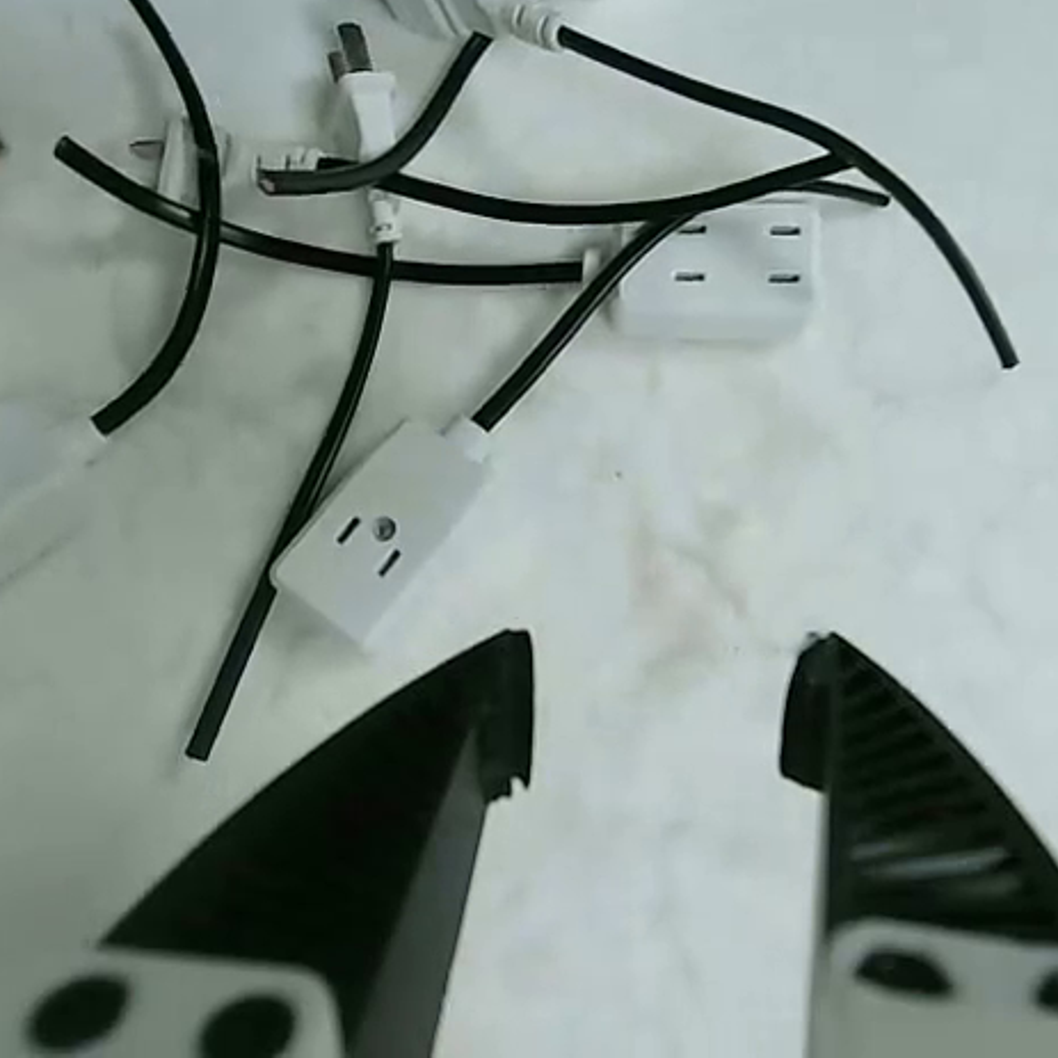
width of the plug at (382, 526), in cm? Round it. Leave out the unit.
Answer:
3
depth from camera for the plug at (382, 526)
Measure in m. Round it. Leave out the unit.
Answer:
0.23
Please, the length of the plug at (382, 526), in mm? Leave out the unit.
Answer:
51
